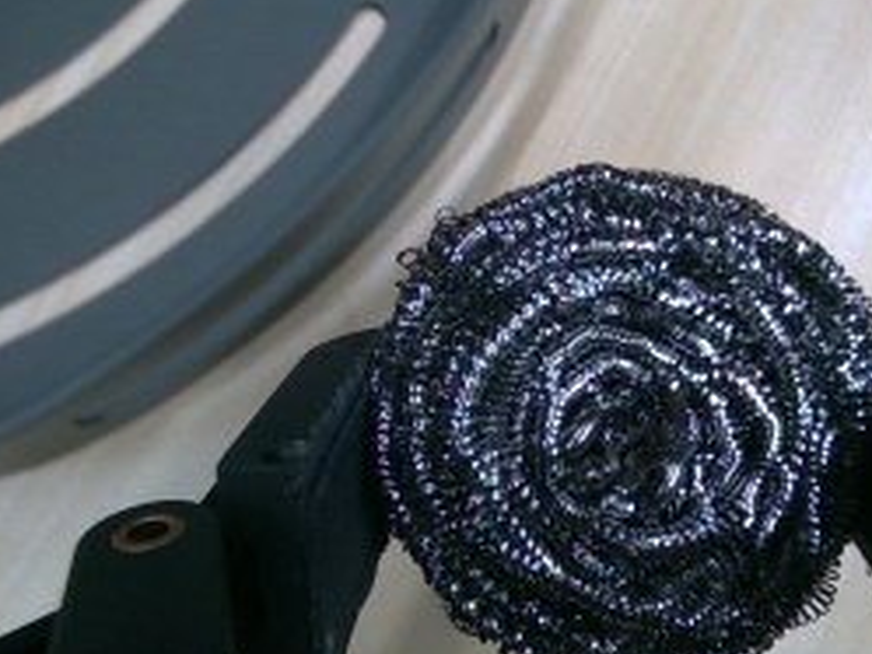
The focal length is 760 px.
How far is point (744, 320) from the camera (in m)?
0.080
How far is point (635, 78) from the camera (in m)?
0.184
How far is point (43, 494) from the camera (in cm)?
15.8
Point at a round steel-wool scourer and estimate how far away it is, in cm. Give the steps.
Location: (632, 361)
Edge pixels: (377, 362), (852, 487)
Apparent size = sqrt((852 - 377)^2 + (487 - 362)^2) = 491 px
True size ≈ 5.3 cm
Depth = focal length * true size / apparent size = 760 * 5.3 / 491 = 8.2 cm
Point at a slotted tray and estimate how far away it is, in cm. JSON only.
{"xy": [201, 169], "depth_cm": 16.8}
